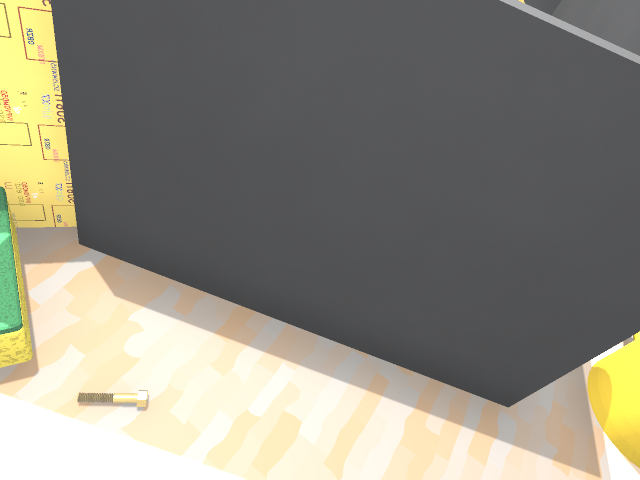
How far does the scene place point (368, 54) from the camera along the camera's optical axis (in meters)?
0.170

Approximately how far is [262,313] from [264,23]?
0.612ft

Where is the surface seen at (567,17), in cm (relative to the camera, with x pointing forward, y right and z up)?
(45.9, 23.7, 21.3)

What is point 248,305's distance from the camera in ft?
1.001

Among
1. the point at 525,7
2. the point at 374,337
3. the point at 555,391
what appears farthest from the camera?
the point at 555,391

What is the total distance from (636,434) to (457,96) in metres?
0.279

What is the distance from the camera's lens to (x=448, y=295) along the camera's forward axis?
25.4cm

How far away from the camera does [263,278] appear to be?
0.921 ft

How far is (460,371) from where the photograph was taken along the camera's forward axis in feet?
0.997

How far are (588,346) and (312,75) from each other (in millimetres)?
205

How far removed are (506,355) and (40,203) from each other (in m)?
0.288

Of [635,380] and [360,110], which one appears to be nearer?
[360,110]

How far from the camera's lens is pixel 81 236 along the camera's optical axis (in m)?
0.292

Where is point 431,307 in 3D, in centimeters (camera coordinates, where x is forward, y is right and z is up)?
(26.4, 6.2, -3.7)

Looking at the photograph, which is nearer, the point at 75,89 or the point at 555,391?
the point at 75,89

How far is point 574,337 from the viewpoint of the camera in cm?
25.5

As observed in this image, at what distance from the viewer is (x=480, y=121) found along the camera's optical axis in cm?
17.9
